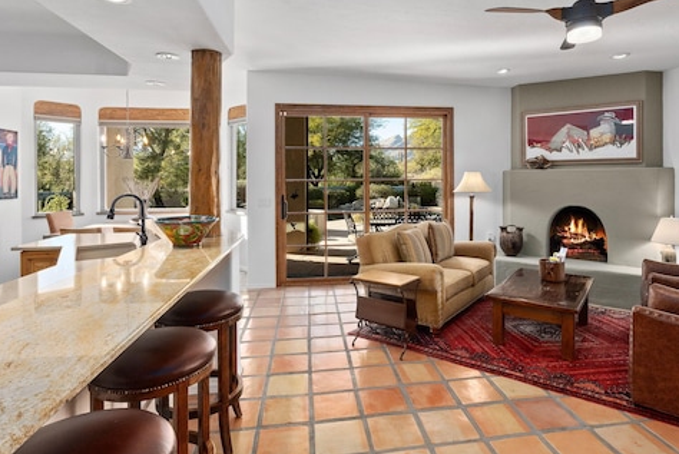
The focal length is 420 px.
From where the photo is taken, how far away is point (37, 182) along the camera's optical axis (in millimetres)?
6595

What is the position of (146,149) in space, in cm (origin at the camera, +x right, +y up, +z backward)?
(-322, 132, -726)

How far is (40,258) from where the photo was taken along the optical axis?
3753mm

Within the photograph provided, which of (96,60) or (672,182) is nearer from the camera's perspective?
(96,60)

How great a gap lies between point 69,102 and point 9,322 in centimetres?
676

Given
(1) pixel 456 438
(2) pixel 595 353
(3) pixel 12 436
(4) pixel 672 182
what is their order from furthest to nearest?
1. (4) pixel 672 182
2. (2) pixel 595 353
3. (1) pixel 456 438
4. (3) pixel 12 436

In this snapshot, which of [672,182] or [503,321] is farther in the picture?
[672,182]

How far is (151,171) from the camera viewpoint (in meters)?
7.28

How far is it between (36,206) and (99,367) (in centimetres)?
691

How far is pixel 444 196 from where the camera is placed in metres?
5.71

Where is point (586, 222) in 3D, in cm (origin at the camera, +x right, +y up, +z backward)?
(315, 6, -516)

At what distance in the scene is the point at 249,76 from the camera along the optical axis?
5.16 m

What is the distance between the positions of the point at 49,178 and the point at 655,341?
773 centimetres

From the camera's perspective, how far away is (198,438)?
193 cm

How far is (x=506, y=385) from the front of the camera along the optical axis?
2751 millimetres

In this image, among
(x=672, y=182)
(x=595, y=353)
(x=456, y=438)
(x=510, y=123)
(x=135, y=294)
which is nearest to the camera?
(x=135, y=294)

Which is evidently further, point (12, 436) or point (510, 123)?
point (510, 123)

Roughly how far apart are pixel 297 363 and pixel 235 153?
4.37 metres

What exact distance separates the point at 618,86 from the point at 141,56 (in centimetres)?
518

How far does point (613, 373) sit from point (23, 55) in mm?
5227

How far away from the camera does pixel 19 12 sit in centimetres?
316

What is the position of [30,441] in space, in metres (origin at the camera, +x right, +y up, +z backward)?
(-0.70, -0.49, -1.05)

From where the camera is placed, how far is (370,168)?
5.53 metres
